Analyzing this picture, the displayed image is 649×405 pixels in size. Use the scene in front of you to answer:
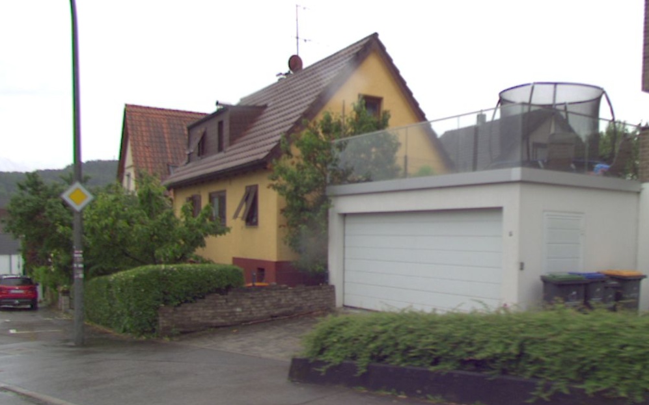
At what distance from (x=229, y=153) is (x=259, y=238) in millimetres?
3871

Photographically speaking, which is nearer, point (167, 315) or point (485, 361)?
point (485, 361)

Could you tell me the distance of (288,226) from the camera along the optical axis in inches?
668

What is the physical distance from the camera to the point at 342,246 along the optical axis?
15.0 m

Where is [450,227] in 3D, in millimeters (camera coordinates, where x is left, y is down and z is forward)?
(-2340, 452, 11873)

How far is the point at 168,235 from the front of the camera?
16338mm

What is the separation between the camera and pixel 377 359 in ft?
23.7

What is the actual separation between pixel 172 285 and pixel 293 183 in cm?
380

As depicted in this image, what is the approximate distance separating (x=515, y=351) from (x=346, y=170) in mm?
9927

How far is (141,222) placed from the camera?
52.5ft

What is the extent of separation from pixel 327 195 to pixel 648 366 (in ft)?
35.4

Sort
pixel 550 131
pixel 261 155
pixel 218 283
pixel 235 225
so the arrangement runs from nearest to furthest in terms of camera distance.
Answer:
pixel 218 283 → pixel 550 131 → pixel 261 155 → pixel 235 225

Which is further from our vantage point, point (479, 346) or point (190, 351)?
point (190, 351)

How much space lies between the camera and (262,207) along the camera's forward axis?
58.1ft

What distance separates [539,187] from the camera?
10.4 metres

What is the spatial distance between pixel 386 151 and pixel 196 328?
5965 millimetres

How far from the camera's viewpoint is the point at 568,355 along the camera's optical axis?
212 inches

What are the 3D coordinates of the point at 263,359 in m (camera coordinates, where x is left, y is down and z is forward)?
(0.92, 2.34, 9.97)

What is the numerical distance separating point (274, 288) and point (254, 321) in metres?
0.80

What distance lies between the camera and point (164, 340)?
12.8 meters

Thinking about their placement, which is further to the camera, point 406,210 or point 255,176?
point 255,176

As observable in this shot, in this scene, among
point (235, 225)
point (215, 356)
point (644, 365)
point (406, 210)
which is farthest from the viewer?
point (235, 225)

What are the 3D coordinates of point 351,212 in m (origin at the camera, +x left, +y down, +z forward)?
(-0.60, 0.21, 14.44)
